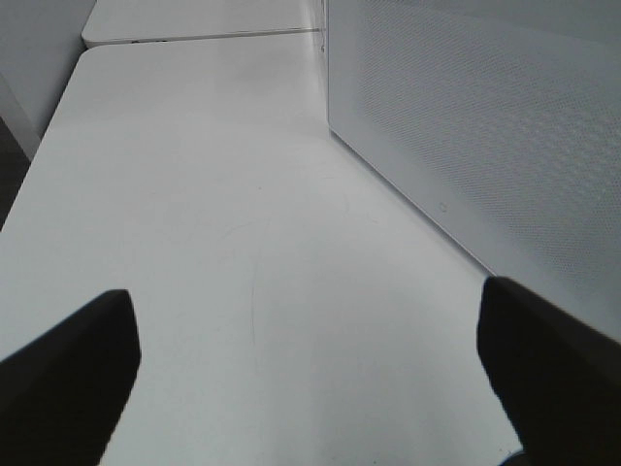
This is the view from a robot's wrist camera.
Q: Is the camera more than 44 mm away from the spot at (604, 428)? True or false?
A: true
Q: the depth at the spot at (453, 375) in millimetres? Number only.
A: 363
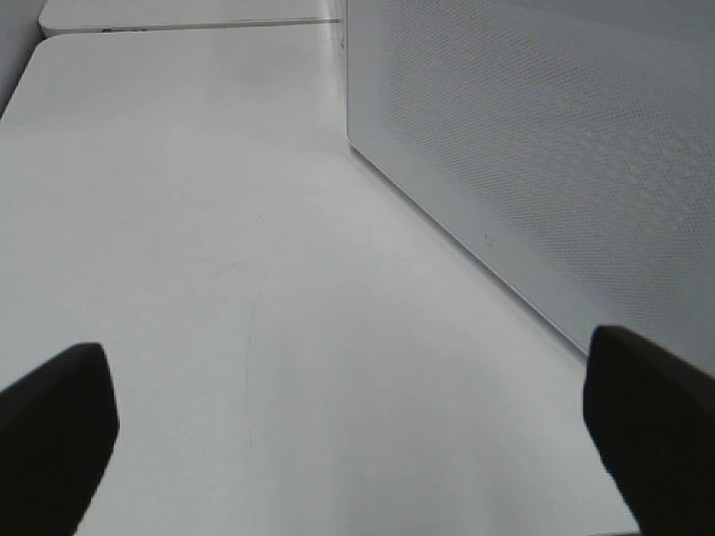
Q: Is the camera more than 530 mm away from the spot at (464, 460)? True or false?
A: false
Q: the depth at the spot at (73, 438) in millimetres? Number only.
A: 106
